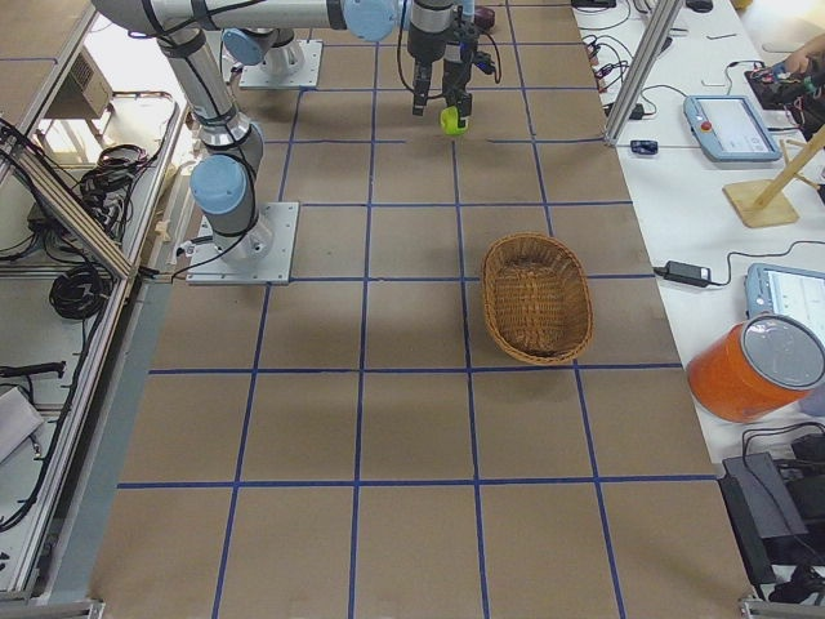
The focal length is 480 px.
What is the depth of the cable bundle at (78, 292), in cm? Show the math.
Opposite edges: (49, 292), (107, 292)
Real span ≈ 22.4 cm
Span in pixels = 107 − 49 = 58 px
Distance from the camera = focal length × real span ÷ span in pixels = 480 × 22.4 ÷ 58 = 185.4 cm
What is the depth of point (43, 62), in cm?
156.5
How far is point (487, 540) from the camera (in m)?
0.89
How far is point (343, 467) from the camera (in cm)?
96.2
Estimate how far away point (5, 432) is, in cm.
161.1
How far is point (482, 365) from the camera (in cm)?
106.8
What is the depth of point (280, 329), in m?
1.12
